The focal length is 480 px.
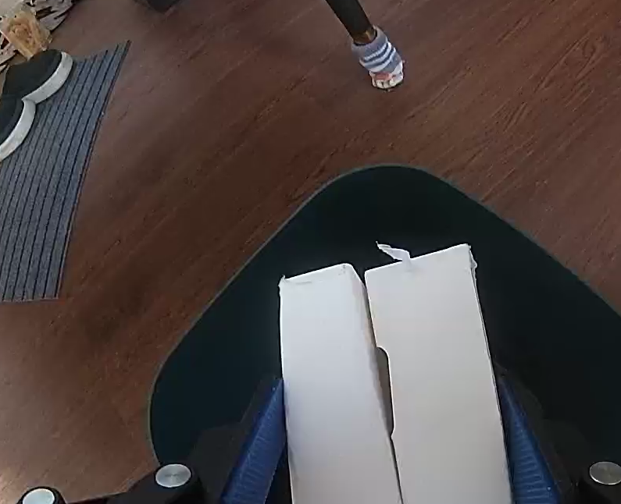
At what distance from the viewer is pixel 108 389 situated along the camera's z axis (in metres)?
0.611

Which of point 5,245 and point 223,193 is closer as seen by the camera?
point 223,193

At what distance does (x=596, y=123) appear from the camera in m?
0.515

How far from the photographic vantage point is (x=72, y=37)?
1.058 meters

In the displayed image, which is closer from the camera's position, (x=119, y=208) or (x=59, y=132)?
(x=119, y=208)

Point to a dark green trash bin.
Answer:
[578,356]

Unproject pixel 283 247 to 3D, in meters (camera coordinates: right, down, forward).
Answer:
(-0.015, -0.002, 0.268)

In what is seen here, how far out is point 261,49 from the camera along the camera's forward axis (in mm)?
758

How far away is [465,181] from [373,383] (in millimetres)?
482

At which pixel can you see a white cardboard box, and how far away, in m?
[398, 395], 0.106 m

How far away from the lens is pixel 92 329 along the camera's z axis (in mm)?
659

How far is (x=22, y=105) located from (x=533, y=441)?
3.802 ft

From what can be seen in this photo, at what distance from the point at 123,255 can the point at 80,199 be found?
181 millimetres

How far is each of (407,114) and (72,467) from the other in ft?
2.264

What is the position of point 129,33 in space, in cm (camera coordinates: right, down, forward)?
(-42.1, -47.9, 94.2)

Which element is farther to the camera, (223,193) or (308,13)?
(308,13)

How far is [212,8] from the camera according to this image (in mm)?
867

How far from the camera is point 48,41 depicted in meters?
1.106

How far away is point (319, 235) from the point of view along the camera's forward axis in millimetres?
281
